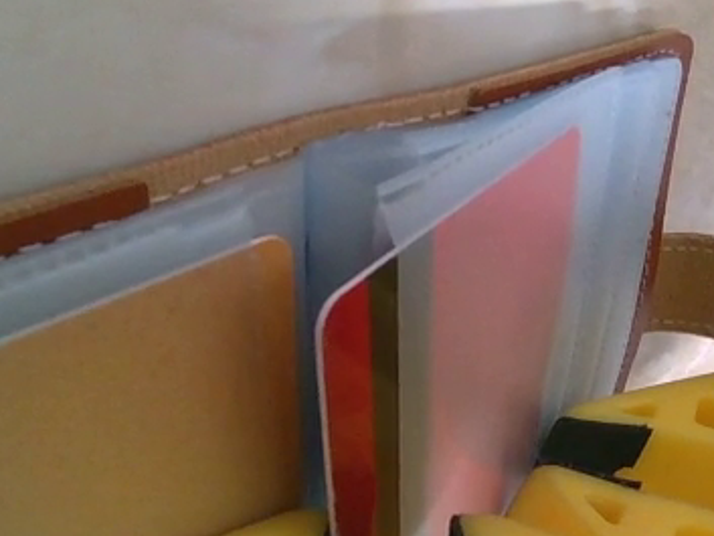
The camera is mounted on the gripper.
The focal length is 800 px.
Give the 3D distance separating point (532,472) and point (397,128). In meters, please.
approximately 0.062 m

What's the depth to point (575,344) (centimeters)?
approximately 12.8 cm

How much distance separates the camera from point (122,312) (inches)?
approximately 2.6 in

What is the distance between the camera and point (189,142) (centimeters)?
approximately 7.5 cm

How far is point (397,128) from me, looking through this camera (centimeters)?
approximately 8.7 cm

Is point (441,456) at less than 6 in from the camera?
yes

